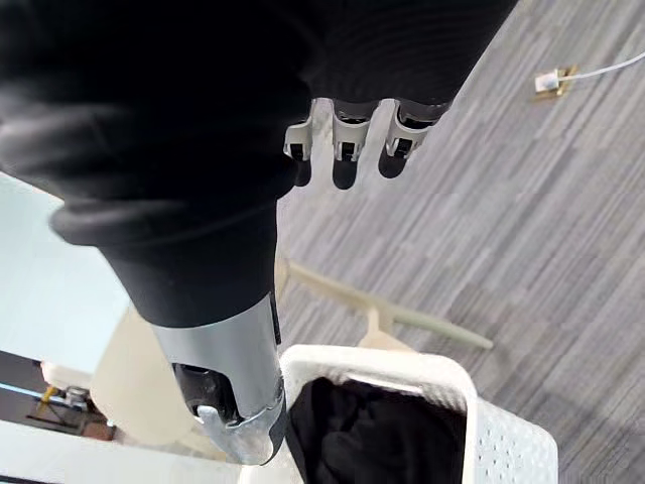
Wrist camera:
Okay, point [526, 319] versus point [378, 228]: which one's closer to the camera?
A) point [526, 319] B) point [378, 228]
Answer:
A) point [526, 319]
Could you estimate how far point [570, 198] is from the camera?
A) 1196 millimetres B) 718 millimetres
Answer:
B) 718 millimetres
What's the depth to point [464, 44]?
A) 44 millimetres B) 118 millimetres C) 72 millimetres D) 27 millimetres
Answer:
C) 72 millimetres
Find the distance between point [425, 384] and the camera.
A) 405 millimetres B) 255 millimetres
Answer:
B) 255 millimetres
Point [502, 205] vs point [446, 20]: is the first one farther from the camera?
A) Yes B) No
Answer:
A) Yes
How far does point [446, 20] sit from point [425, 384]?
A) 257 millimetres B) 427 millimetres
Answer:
A) 257 millimetres
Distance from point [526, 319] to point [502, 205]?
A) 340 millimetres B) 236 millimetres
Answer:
A) 340 millimetres
